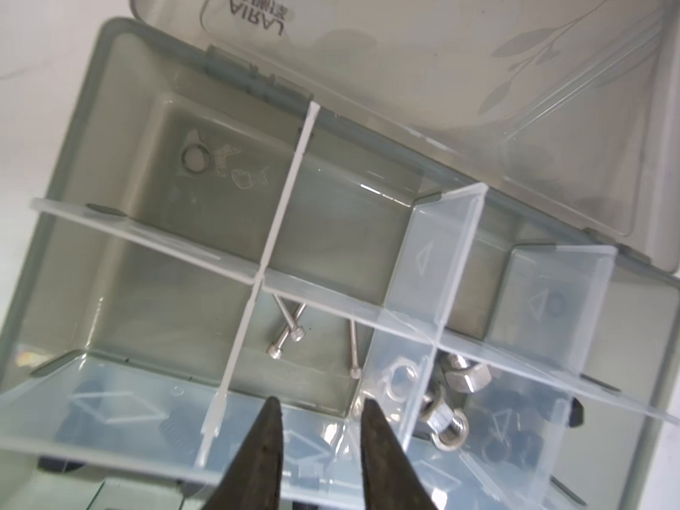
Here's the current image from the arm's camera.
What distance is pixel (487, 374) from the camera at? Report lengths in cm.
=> 15.8 cm, roughly.
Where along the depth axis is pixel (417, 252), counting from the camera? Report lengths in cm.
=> 14.8 cm.
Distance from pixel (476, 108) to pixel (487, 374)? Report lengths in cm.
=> About 14.2 cm.
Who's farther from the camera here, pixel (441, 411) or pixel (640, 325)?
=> Pixel (640, 325) is the more distant one.
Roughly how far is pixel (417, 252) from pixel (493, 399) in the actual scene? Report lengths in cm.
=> Close to 9.2 cm.
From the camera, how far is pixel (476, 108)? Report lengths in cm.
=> That's 17.3 cm.
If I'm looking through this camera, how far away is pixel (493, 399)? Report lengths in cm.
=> Roughly 16.5 cm from the viewpoint.
